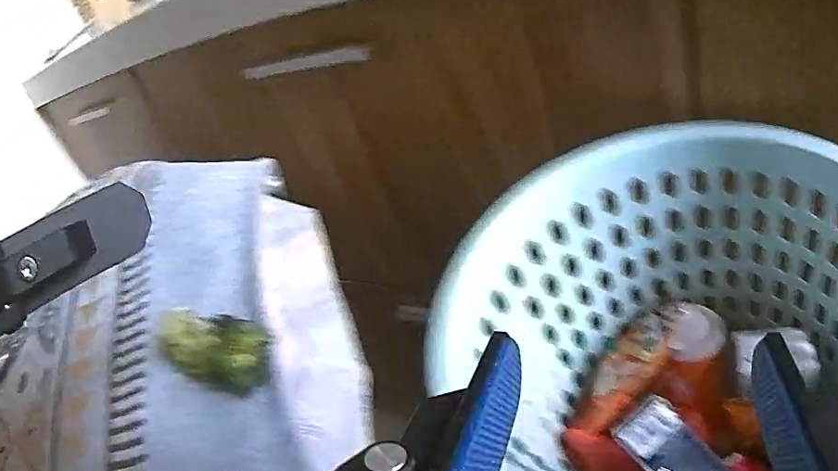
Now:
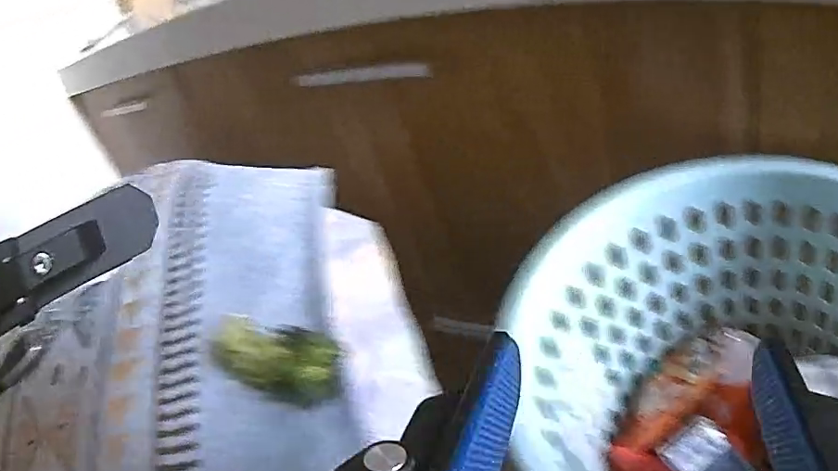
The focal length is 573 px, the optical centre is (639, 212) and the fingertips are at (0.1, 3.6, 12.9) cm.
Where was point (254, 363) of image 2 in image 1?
[191, 354]
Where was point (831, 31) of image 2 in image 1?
out of view
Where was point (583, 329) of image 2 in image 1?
[529, 309]
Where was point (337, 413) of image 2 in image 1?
[266, 400]
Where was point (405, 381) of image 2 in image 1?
[340, 368]
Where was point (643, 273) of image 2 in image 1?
[589, 250]
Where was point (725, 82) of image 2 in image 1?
[666, 47]
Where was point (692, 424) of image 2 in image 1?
[646, 403]
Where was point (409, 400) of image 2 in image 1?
[344, 387]
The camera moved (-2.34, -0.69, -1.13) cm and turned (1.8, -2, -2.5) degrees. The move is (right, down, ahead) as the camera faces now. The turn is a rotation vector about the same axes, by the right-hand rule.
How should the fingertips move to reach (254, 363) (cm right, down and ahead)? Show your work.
In image 1: (191, 354)
Lens distortion: too large to triangulate
Depth ~ 21.1 cm
Right of the camera ~ -17.6 cm
Down from the camera ~ 6.9 cm
Offset = (right, down, depth) - fingertips = (-17.6, 6.9, 21.1) - (0.1, 3.6, 12.9) = (-17.7, 3.3, 8.2) cm
Is that point where the fingertips would close? no
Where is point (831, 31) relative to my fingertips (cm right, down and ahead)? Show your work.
In image 1: out of view, so can't triangulate
Depth ~ 31.5 cm
Right of the camera ~ 11.4 cm
Down from the camera ~ -10.7 cm
Offset = (right, down, depth) - fingertips = (11.4, -10.7, 31.5) - (0.1, 3.6, 12.9) = (11.3, -14.3, 18.6) cm
Is that point where the fingertips would close? no
